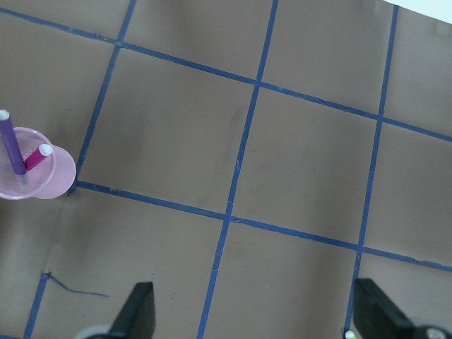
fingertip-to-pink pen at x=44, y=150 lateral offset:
0.24 m to the left
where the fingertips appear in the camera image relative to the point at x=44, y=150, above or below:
below
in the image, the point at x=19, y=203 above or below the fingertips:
above
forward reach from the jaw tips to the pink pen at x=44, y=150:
0.26 m
